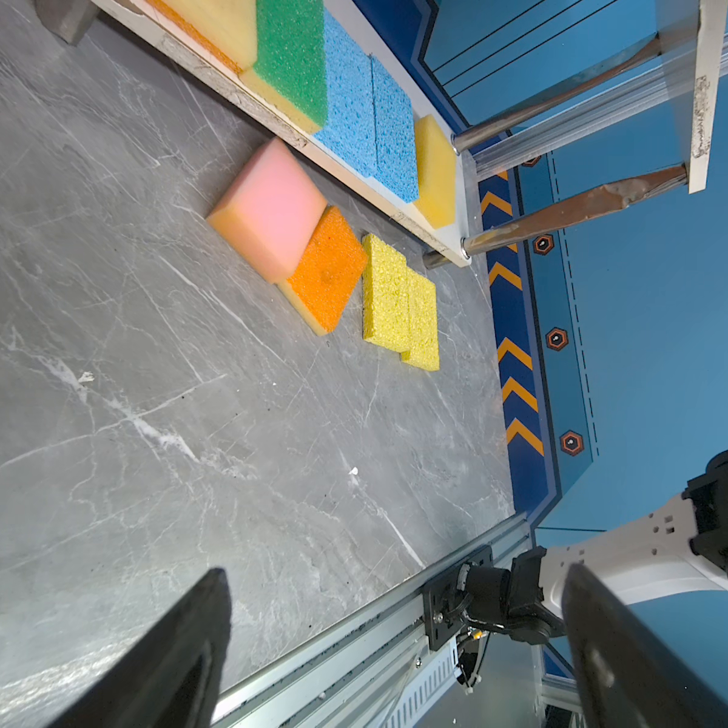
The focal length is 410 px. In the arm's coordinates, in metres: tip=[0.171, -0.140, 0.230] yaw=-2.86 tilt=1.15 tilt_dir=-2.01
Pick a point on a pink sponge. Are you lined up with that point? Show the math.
Pink sponge: at (269, 210)
Where the gripper would land if lowered straight down: (39, 536)
Gap right in the picture ~ 0.098 m
Gap up in the picture ~ 0.227 m
Picture right, in the arm's axes = (cos(yaw), sin(yaw)) = (cos(-2.86), sin(-2.86)) = (-0.961, -0.278)
Picture up, in the arm's axes = (-sin(yaw), cos(yaw)) = (0.278, -0.961)
Move = gap right * picture right + gap up * picture up = 0.098 * (-0.961, -0.278) + 0.227 * (0.278, -0.961) = (-0.031, -0.245) m
New position = tip + move = (0.171, -0.140) + (-0.031, -0.245) = (0.140, -0.385) m
Length of the move = sqrt((-0.031)**2 + (-0.245)**2) = 0.247 m
Lined up (within 0.02 m)? 0.247 >= 0.02, so no
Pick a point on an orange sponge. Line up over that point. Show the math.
Orange sponge: at (318, 289)
Where the gripper would land if lowered straight down: (39, 536)
Gap right in the picture ~ 0.167 m
Gap up in the picture ~ 0.190 m
Picture right, in the arm's axes = (cos(yaw), sin(yaw)) = (cos(-2.86), sin(-2.86)) = (-0.961, -0.278)
Picture up, in the arm's axes = (-sin(yaw), cos(yaw)) = (0.278, -0.961)
Move = gap right * picture right + gap up * picture up = 0.167 * (-0.961, -0.278) + 0.190 * (0.278, -0.961) = (-0.108, -0.229) m
New position = tip + move = (0.171, -0.140) + (-0.108, -0.229) = (0.063, -0.369) m
Length of the move = sqrt((-0.108)**2 + (-0.229)**2) = 0.253 m
Lined up to begin with (within 0.02 m)? 0.253 >= 0.02, so no
